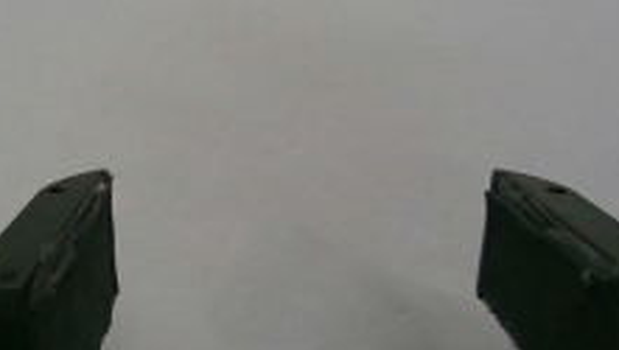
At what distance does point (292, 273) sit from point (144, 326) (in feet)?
0.11

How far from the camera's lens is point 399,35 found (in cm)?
16.5

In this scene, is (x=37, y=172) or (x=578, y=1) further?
(x=578, y=1)

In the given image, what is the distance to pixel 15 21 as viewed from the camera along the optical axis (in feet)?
0.55

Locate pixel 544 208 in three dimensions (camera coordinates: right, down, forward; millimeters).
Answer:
(32, 5, 87)

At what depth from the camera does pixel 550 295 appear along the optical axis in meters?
0.08

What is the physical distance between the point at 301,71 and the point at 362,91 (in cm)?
1.7

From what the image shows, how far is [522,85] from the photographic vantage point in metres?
0.16

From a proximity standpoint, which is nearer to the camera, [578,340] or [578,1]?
[578,340]

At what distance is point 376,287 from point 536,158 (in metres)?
0.05

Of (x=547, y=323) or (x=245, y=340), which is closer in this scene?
(x=547, y=323)

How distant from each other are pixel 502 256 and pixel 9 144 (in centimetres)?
11.7

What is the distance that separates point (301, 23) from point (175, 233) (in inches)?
2.71

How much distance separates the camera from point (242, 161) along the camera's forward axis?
0.14 metres

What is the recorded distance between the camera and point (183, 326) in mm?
124

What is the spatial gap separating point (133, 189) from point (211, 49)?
46mm

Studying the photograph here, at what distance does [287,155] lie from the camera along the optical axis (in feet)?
0.48

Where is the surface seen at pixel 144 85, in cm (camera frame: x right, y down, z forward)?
(-4.3, -2.3, 15.5)

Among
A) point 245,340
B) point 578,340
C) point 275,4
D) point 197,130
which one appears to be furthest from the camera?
point 275,4

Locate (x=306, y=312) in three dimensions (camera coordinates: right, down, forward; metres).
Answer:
(-0.001, 0.028, 0.126)

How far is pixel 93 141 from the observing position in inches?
5.76

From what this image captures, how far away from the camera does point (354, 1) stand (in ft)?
0.56

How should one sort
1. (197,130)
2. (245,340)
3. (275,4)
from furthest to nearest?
1. (275,4)
2. (197,130)
3. (245,340)
